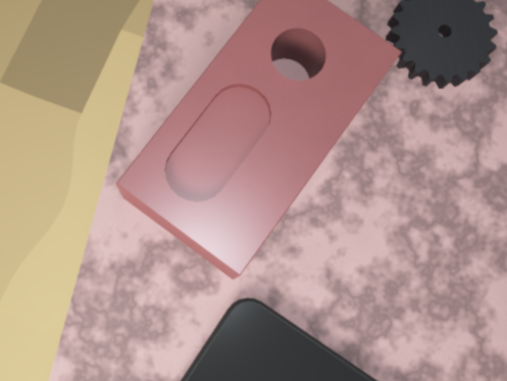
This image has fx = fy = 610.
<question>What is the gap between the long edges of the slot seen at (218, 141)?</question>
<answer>2.6cm</answer>
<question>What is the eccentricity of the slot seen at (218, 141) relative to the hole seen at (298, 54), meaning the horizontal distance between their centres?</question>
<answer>5.1cm</answer>
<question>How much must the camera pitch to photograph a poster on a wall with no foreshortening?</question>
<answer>77 degrees</answer>
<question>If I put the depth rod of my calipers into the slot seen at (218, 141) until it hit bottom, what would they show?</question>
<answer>0.4cm</answer>
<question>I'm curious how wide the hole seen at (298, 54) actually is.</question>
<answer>2.3cm</answer>
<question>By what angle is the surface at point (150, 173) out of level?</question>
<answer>0 degrees</answer>
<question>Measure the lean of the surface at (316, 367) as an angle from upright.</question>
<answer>90 degrees</answer>
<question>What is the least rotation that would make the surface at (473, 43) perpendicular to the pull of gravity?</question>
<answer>0 degrees</answer>
